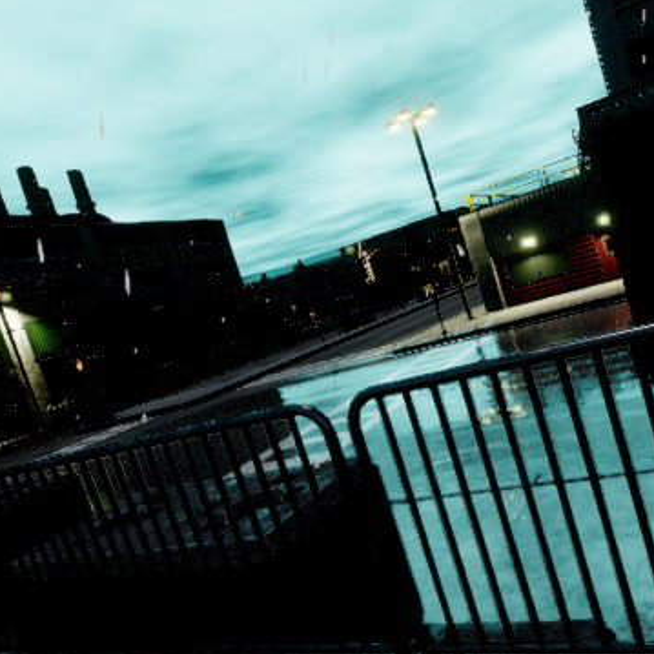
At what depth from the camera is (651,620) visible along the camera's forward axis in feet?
11.8

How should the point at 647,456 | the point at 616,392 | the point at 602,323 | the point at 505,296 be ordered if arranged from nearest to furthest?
1. the point at 647,456
2. the point at 616,392
3. the point at 602,323
4. the point at 505,296

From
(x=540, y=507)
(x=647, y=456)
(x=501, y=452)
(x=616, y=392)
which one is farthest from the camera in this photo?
(x=616, y=392)

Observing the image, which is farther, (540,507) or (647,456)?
(647,456)

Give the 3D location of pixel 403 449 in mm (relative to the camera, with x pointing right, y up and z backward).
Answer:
(1491, -2273, -10664)

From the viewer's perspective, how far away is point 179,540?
2227 millimetres

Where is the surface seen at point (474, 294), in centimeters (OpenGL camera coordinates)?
(1387, 294, -5204)

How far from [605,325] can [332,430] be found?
16429 mm

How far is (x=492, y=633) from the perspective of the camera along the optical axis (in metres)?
2.85

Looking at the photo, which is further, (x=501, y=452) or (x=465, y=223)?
(x=465, y=223)

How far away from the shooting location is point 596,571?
4366 millimetres

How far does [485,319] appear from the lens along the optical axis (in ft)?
83.1

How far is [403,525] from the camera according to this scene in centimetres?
664

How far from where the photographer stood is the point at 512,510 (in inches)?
235

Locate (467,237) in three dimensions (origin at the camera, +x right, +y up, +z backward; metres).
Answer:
(6.94, 4.28, -27.43)

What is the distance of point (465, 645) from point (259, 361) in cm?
4904

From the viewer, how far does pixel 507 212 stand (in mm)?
26348

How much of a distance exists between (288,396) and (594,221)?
1523 cm

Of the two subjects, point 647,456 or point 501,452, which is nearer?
point 647,456

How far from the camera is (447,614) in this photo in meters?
1.68

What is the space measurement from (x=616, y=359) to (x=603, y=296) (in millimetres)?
9774

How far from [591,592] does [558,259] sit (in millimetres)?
26482

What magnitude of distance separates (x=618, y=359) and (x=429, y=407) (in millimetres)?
4350
